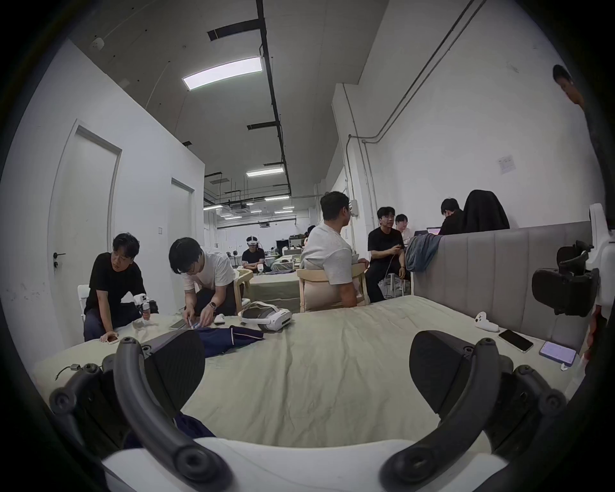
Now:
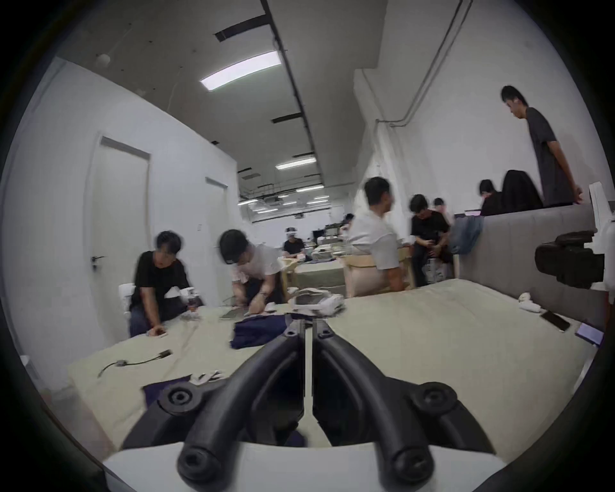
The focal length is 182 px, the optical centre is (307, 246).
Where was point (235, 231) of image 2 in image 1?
[189, 239]
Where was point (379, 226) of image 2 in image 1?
[334, 241]
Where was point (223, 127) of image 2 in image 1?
[198, 128]
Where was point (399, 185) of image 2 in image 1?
[364, 200]
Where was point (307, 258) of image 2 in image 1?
[267, 269]
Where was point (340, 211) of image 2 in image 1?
[306, 223]
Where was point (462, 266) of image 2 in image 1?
[417, 283]
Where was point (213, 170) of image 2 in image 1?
[181, 171]
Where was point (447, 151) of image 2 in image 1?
[414, 170]
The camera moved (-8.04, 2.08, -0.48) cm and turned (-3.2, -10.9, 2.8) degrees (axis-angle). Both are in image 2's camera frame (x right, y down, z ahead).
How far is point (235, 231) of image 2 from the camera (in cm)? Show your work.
Match in image 1: (189, 239)
Lens distortion: too large to triangulate
Depth by eye ~ 110.2 cm
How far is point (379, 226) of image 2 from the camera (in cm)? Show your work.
Match in image 1: (334, 241)
Lens distortion: small
With the camera's turn undone = (334, 241) rotated by (3.2, 10.9, -2.8) degrees = (370, 228)
Shift in x = 370 - 379 = -9 px, too small to triangulate
Depth by eye ~ 115.6 cm
